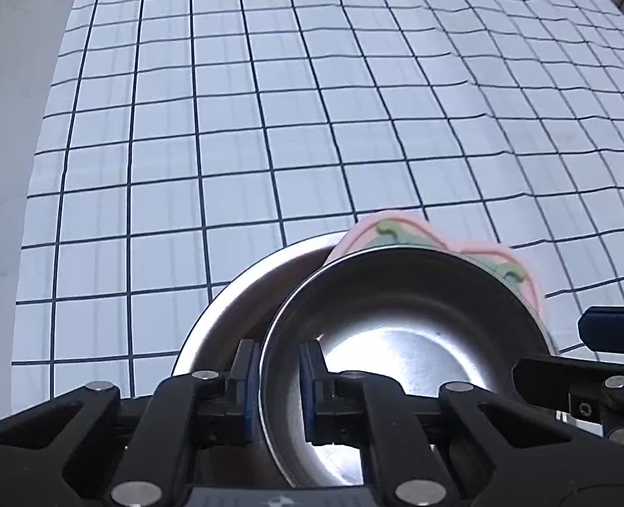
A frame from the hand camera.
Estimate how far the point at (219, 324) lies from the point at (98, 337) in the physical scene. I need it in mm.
Looks like 90 mm.
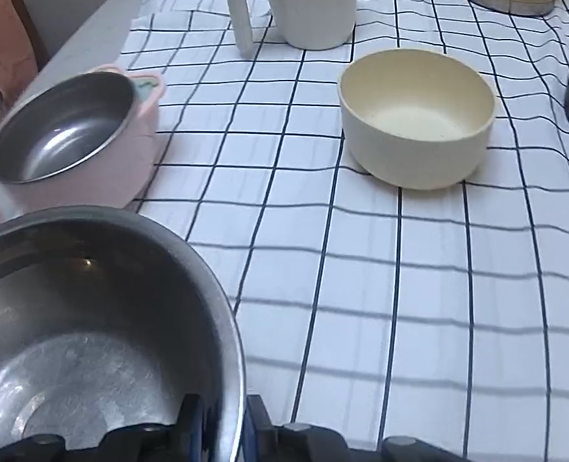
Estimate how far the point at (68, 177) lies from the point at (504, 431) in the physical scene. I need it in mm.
Looks like 290 mm.
